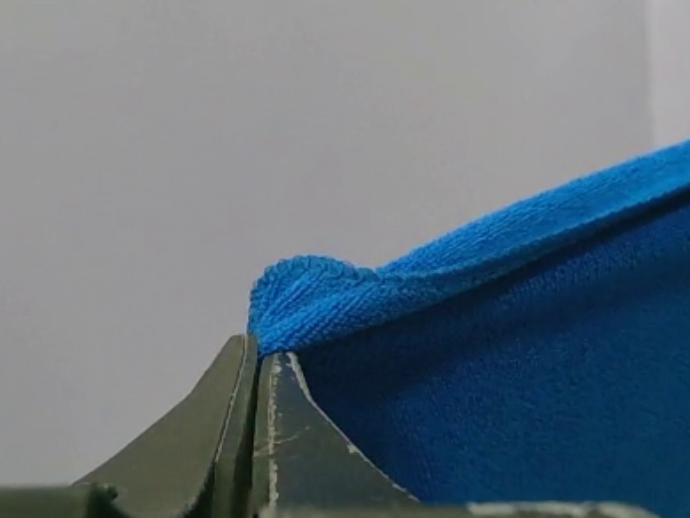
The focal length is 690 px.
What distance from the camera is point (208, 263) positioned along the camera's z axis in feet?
2.23

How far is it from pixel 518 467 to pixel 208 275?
1.774 ft

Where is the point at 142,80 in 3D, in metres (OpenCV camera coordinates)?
(-0.178, -0.157, 0.593)

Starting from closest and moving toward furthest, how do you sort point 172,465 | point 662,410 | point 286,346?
point 172,465
point 286,346
point 662,410

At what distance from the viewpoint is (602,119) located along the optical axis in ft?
2.75

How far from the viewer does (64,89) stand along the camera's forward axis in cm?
56.7

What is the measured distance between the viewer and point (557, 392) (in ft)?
0.57

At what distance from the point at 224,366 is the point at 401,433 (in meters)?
0.05

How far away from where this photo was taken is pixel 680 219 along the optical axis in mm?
170

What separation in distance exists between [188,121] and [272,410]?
56.0cm

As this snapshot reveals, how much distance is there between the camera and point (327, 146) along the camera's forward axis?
694 mm

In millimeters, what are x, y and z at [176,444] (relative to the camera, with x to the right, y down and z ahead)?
(-22, 24, 87)

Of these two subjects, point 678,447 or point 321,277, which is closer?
point 321,277

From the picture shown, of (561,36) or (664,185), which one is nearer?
(664,185)

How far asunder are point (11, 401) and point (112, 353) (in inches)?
4.07

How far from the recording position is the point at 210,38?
606mm

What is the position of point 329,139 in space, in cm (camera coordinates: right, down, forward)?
(-1.7, -12.0, 69.2)

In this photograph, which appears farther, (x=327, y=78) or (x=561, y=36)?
(x=561, y=36)

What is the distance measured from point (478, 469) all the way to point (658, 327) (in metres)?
0.06

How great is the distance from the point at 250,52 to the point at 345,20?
0.325 ft

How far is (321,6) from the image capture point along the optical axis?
641 mm

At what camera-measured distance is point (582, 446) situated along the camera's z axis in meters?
0.18

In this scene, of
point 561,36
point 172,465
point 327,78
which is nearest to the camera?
point 172,465
